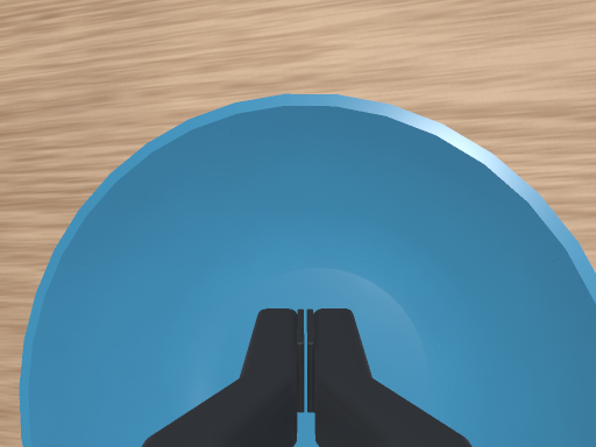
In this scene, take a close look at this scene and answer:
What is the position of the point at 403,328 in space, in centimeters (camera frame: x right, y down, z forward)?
(3.1, 3.1, 16.8)

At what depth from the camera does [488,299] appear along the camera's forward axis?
0.15 metres

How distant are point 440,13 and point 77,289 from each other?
137 millimetres

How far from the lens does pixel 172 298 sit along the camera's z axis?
0.18 metres

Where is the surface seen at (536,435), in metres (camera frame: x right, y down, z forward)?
(0.060, 0.053, 0.143)

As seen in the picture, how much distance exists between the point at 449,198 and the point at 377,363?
5.6 cm

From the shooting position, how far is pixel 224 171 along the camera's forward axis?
16.3cm

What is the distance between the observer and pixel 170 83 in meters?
0.20

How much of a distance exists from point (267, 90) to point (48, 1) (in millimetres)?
95

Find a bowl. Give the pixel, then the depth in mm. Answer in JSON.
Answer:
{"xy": [313, 235], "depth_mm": 175}

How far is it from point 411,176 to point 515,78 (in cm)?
5.0

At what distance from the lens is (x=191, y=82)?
0.641 ft

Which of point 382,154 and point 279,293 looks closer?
point 382,154

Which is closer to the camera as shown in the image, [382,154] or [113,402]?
[382,154]

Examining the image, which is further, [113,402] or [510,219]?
[113,402]

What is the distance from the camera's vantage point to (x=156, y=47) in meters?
0.20

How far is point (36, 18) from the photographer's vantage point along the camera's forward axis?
8.40 inches

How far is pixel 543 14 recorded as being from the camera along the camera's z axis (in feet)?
0.55
